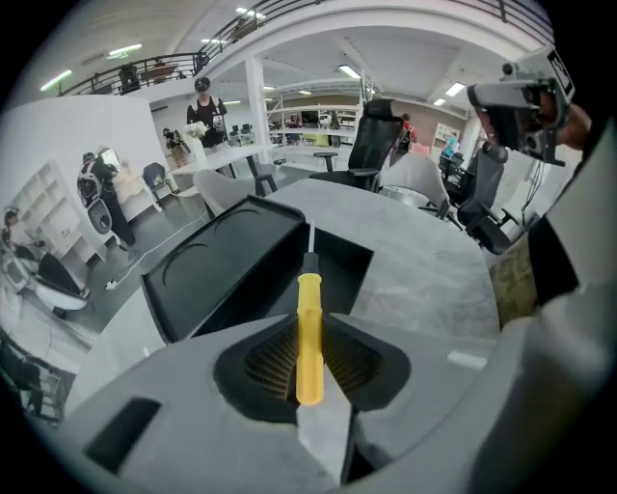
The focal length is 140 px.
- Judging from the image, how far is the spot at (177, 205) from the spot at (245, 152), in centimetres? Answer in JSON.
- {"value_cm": 212.5}
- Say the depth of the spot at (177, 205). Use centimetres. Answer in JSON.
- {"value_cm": 199.8}
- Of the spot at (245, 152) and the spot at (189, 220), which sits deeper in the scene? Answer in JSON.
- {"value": "spot at (189, 220)"}
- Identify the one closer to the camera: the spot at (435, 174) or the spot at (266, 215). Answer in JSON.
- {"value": "spot at (266, 215)"}
